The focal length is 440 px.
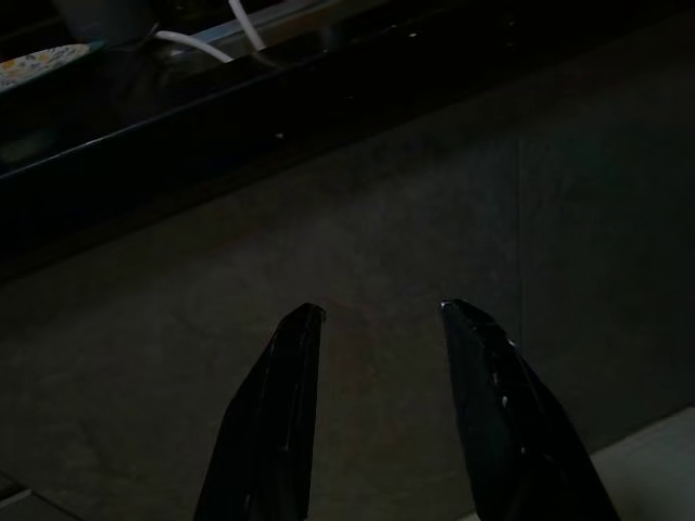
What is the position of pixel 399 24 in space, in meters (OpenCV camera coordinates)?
(0.026, -0.133, 0.250)

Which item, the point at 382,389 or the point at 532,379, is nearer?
the point at 532,379

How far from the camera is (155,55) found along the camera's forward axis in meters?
0.60

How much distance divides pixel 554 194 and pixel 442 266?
12.0cm

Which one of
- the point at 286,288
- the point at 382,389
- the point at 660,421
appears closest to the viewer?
the point at 286,288

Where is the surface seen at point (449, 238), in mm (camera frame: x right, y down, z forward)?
(82, -16, 375)

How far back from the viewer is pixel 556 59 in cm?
31.6

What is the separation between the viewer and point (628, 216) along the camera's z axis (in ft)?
1.45

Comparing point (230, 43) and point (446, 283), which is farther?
point (230, 43)

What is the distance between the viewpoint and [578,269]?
1.506 feet

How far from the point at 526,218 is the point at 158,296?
31.3cm

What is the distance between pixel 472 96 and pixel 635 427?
0.76m

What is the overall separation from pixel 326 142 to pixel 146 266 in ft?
0.48

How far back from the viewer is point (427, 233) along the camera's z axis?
0.36 m

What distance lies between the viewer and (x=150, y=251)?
0.952 ft

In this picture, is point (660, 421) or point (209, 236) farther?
point (660, 421)

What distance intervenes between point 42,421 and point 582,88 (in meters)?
0.49

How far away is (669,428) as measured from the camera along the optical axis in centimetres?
79.8

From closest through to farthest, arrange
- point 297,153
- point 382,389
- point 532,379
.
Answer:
point 532,379 < point 297,153 < point 382,389

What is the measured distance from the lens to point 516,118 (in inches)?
13.21

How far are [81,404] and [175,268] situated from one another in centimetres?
14.2

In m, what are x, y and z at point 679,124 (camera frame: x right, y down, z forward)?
(0.299, -0.121, 0.399)

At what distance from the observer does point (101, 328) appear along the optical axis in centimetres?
30.8
